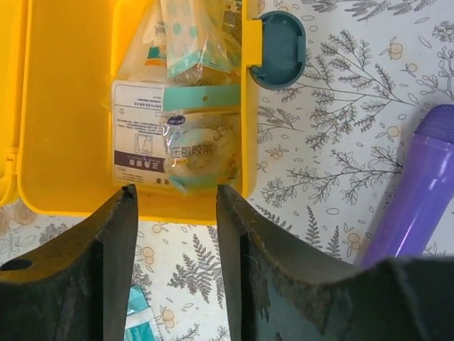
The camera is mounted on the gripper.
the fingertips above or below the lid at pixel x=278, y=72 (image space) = Below
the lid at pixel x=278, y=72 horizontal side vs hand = Right
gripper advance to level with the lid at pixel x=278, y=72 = 107 mm
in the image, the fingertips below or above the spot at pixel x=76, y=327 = Above
